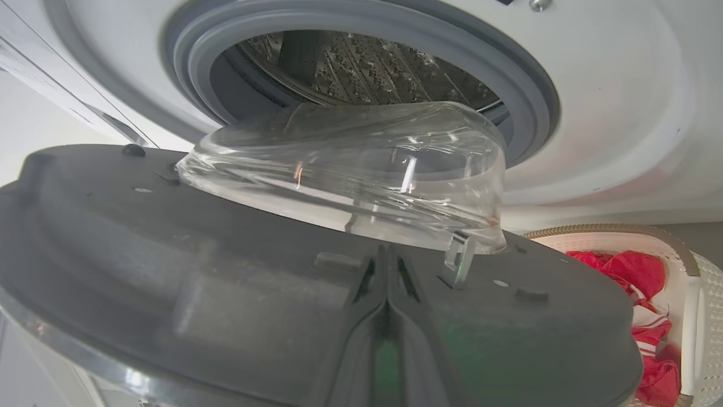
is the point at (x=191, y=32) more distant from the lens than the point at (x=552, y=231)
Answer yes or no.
No.
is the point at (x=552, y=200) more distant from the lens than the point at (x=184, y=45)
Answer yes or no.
Yes.
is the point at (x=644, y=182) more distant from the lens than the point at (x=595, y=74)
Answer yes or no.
Yes.
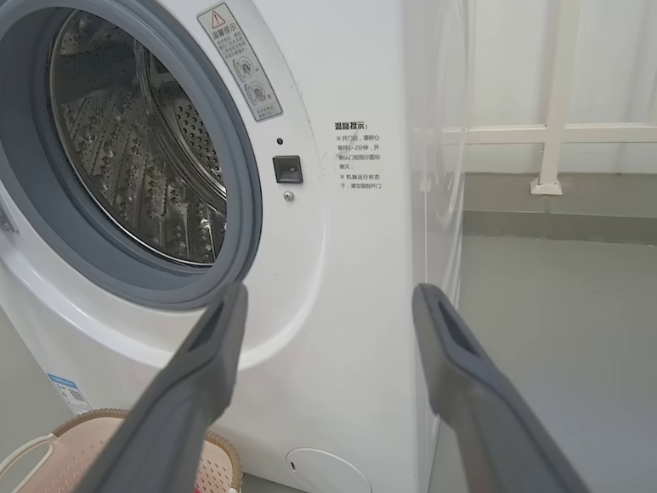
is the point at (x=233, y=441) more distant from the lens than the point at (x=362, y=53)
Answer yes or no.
Yes.
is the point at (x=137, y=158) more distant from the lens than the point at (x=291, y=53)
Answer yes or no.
Yes.
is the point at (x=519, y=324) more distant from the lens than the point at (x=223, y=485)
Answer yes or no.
Yes.
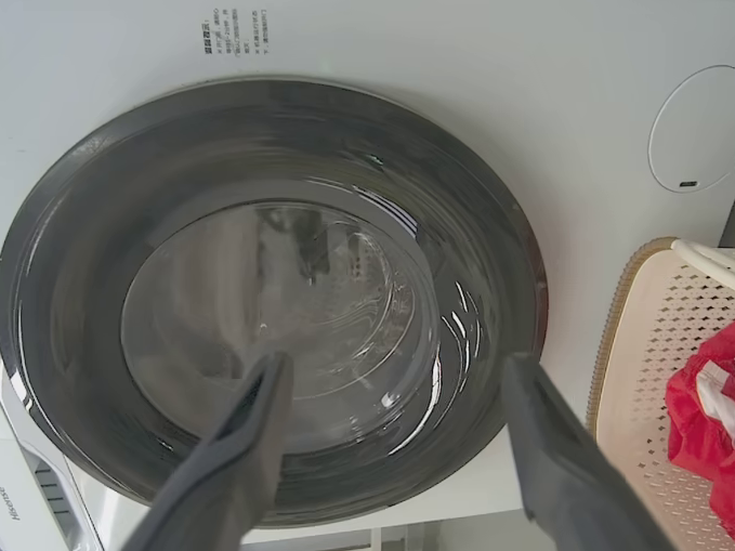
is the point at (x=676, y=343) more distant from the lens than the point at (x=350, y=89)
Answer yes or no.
Yes.
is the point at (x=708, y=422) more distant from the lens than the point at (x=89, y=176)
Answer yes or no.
Yes.
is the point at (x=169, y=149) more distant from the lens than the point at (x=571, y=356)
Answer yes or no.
No.
